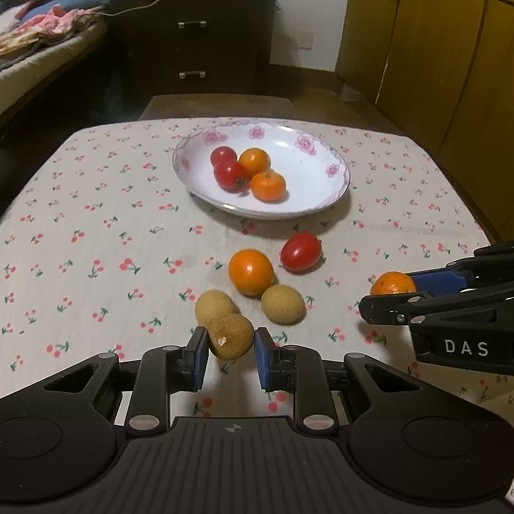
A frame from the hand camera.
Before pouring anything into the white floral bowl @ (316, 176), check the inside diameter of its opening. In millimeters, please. 176
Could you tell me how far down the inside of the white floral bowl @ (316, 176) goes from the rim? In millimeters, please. 30
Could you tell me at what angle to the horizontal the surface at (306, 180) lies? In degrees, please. 10
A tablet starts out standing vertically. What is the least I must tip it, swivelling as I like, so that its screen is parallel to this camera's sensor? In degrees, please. 50
